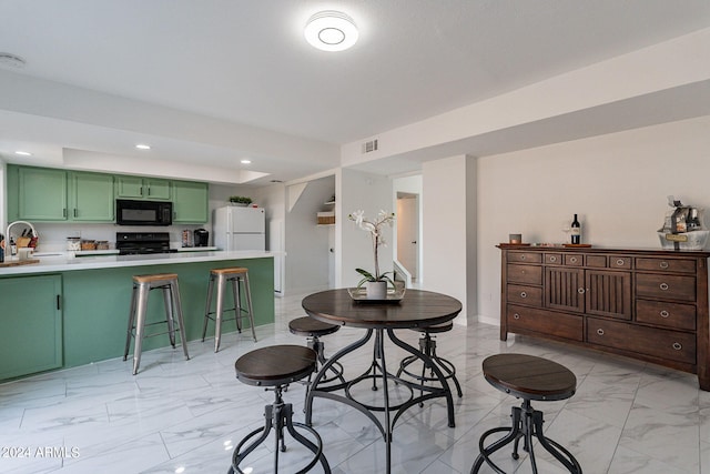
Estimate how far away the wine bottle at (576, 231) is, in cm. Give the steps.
Endpoints: (575, 213), (575, 244)
Real size ~ 31.6 cm
Size in pixels = 244 - 213 = 31 px
Focal length ~ 320 px
Depth = focal length * real size / size in pixels = 320 * 31.6 / 31 = 326.2 cm
